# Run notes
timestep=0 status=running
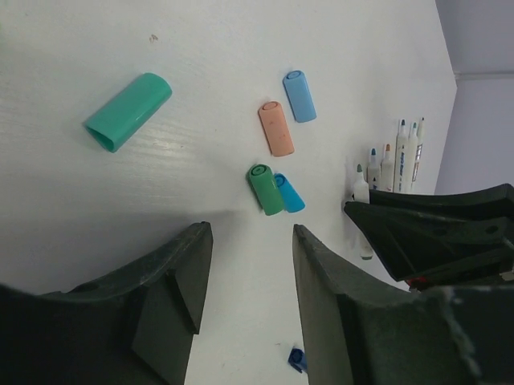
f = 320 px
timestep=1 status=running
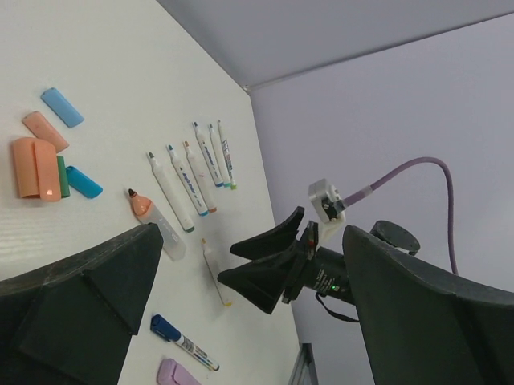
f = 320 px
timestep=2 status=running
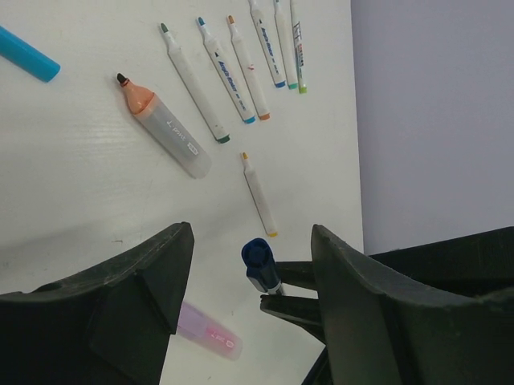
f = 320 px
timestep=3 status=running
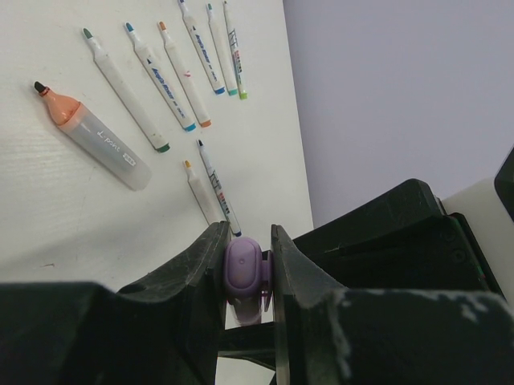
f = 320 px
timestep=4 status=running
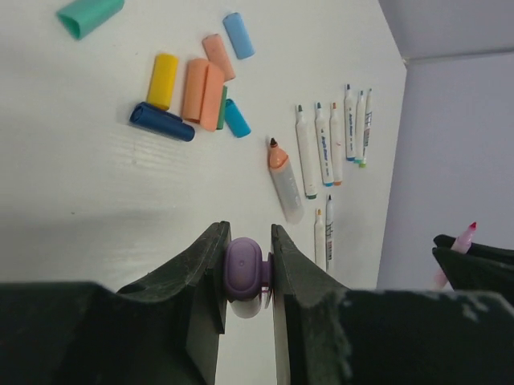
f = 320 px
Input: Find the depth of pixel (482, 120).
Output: 70.9 centimetres
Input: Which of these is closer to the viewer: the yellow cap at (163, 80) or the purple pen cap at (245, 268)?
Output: the purple pen cap
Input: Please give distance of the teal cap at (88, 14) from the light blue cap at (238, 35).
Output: 11.3 centimetres
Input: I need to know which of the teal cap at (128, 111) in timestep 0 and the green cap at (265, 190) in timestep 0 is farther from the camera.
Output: the green cap
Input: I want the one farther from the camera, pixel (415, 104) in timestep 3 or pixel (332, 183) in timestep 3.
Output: pixel (332, 183) in timestep 3
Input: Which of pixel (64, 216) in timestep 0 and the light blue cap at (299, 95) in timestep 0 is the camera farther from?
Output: the light blue cap at (299, 95) in timestep 0
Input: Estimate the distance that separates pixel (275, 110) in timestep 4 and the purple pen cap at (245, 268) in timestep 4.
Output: 20.9 centimetres
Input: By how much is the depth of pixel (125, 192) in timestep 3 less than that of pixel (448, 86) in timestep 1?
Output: 51.6 centimetres
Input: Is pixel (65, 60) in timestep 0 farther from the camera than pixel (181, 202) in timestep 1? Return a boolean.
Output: false
